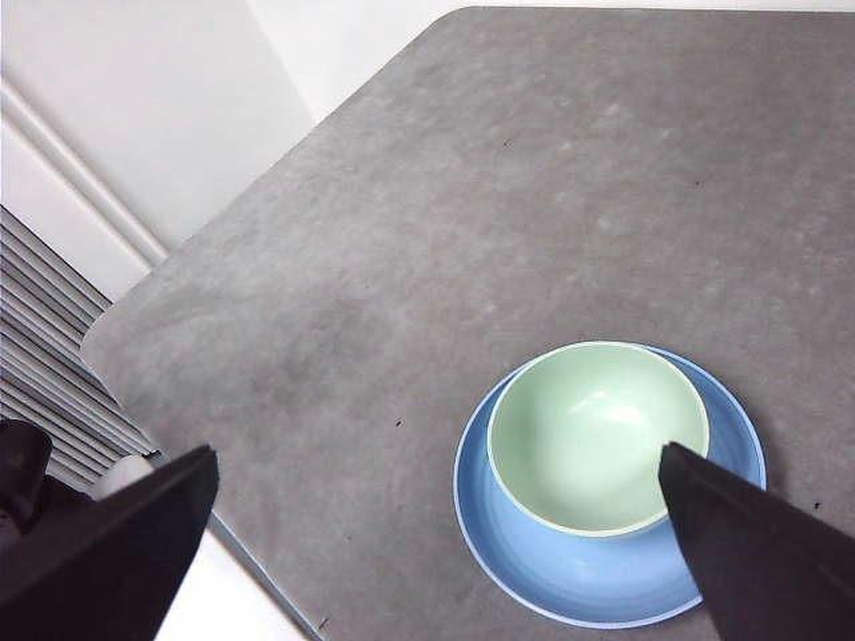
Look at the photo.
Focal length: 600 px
What's the end-effector-frame vertical offset between the gripper's line and the plate at (601, 581) (meters)? Number only. Positive means down. +0.215
need to line the fingers up with the plate at (601, 581), which way, left or right? right
How far does the arm still need to advance before the fingertips are even with the plate at (601, 581) (meters)? Number only. 0.186
